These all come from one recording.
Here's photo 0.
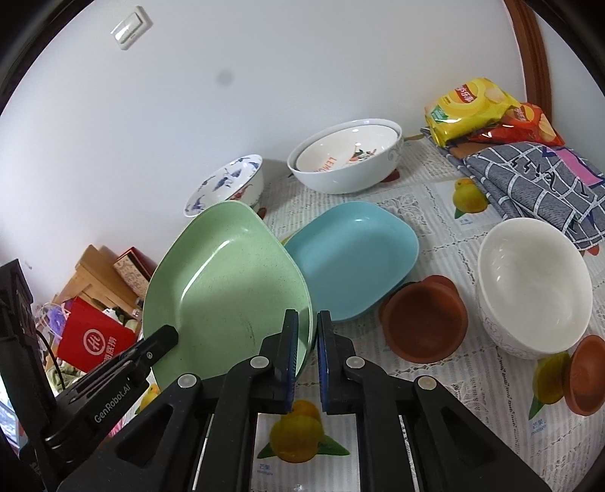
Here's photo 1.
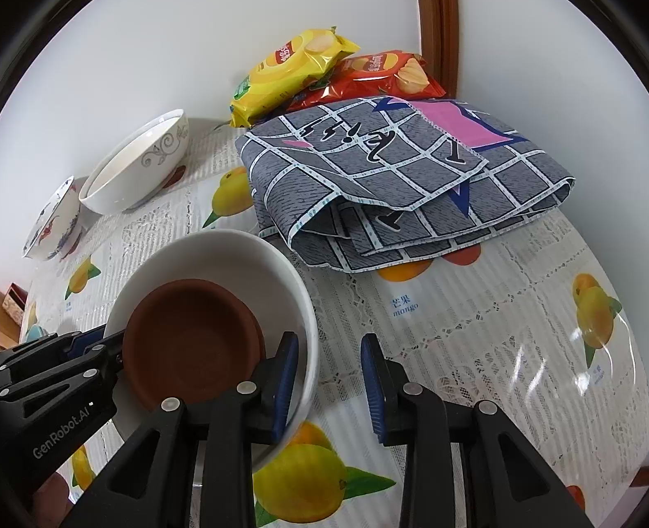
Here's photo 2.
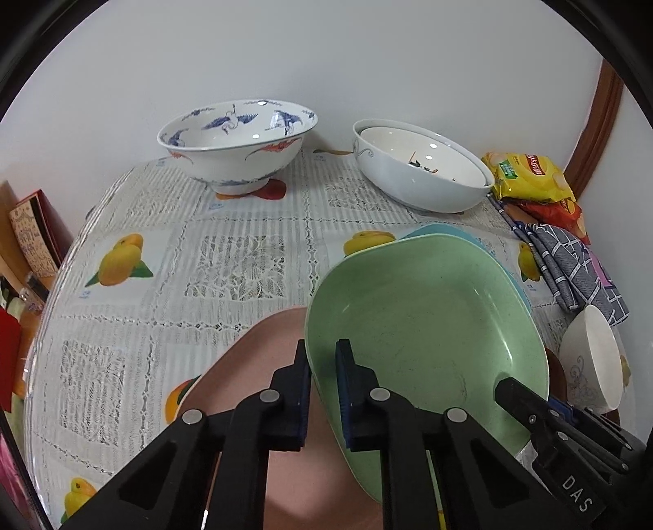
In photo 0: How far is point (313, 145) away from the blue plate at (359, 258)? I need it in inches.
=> 10.1 inches.
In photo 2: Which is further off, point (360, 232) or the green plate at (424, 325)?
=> Point (360, 232).
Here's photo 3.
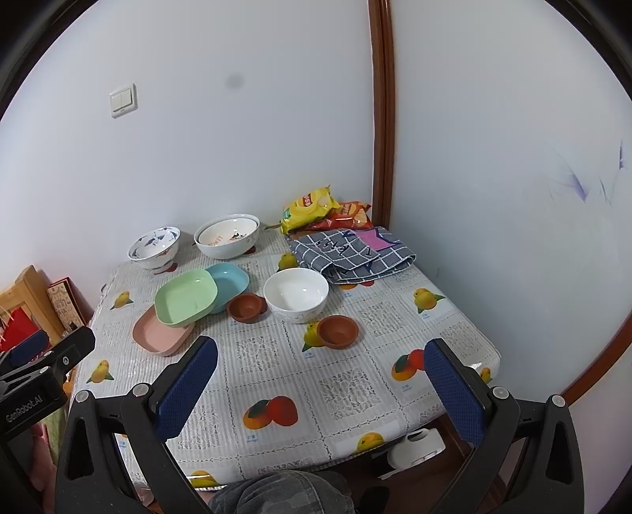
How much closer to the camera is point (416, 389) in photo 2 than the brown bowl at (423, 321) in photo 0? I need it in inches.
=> 2.0 inches.
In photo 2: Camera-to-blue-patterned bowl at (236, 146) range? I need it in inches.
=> 6.9 inches.
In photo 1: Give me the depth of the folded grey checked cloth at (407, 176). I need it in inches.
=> 6.6 inches.
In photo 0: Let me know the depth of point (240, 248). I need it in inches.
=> 6.3 inches.
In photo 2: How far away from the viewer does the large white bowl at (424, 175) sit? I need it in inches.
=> 8.3 inches.
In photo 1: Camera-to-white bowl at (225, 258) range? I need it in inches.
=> 5.0 inches.
